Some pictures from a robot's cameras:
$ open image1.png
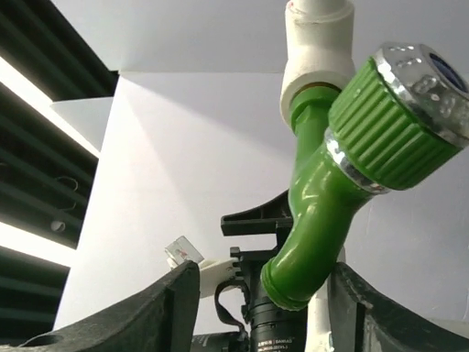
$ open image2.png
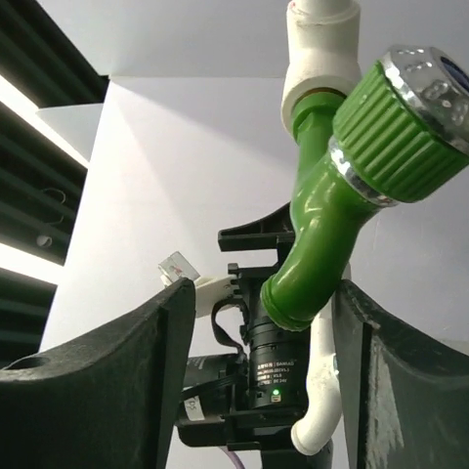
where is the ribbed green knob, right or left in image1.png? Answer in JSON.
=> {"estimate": "right"}
